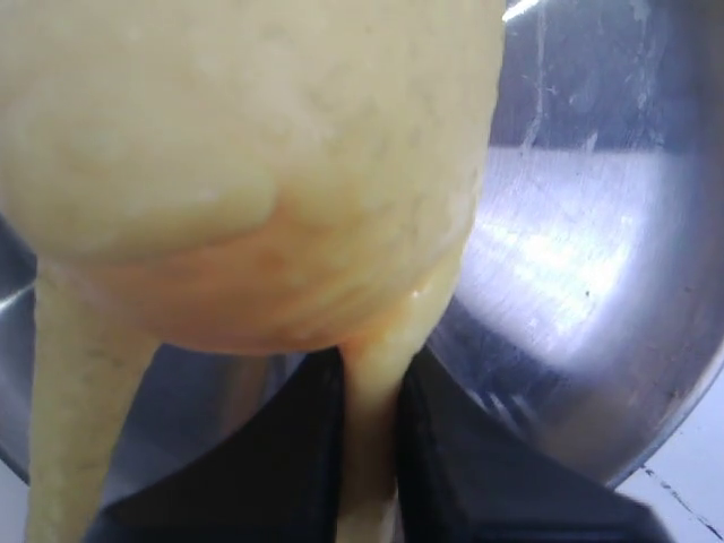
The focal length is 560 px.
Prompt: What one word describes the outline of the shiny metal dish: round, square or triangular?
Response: Round

Prompt: I'd like the distance from the camera to the scratched plate at (x=566, y=260). Use centimeters. Leave out the unit.
Response: 16.2

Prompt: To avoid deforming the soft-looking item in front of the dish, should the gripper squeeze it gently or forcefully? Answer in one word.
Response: Gently

Prompt: Out of the surface at (x=553, y=287) and the surface at (x=257, y=481), which is closer in?
Response: surface at (x=257, y=481)

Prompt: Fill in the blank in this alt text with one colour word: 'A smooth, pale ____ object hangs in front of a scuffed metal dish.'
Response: Yellow

